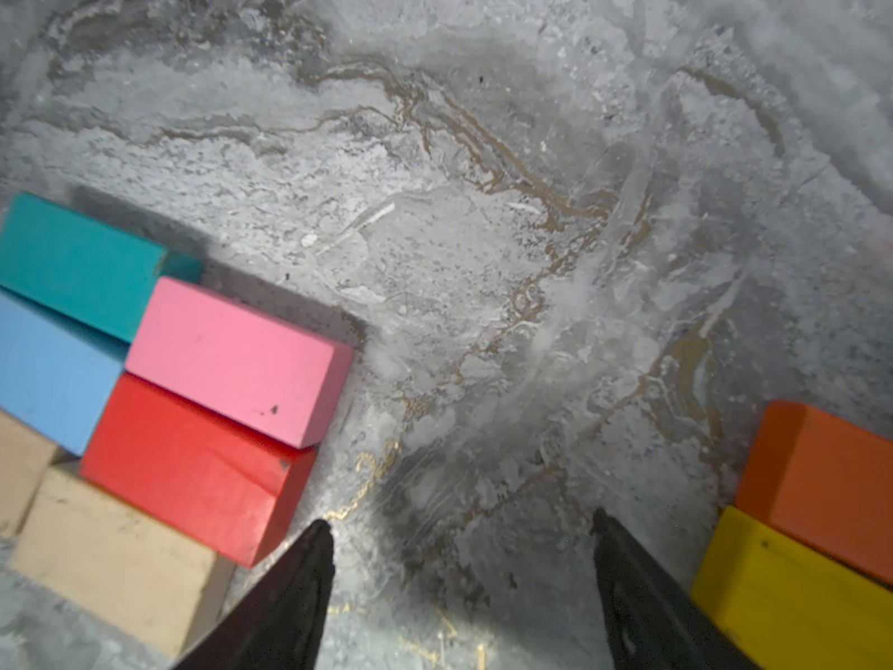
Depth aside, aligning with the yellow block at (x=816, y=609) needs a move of 82 millimeters to the right and 7 millimeters down.
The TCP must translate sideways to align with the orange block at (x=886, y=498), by 99 millimeters to the right.
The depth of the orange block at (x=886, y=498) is 89 millimeters.
